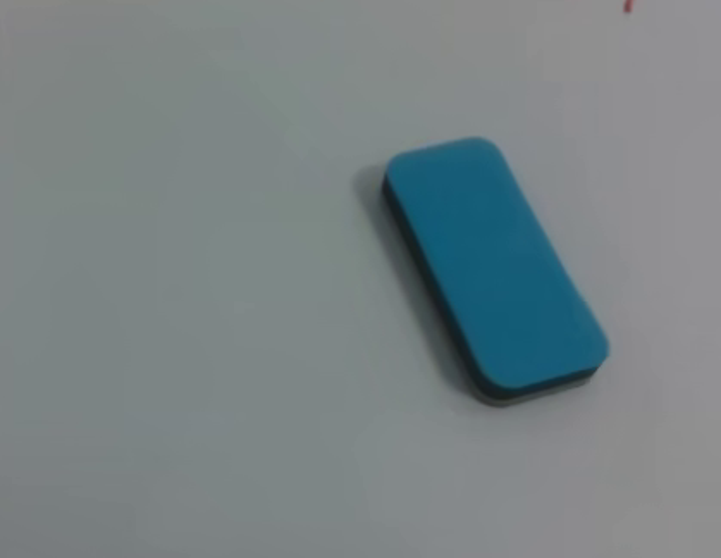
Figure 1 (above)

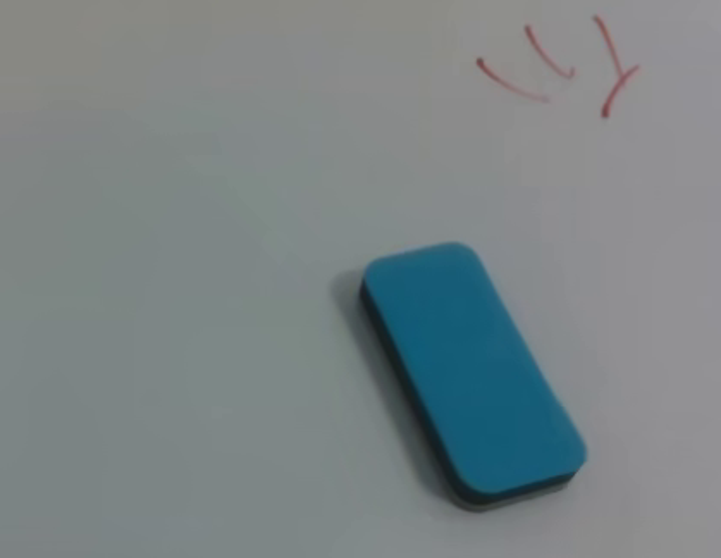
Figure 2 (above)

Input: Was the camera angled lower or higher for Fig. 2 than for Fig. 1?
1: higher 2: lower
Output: 1
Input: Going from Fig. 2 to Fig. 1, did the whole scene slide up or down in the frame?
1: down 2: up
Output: 2
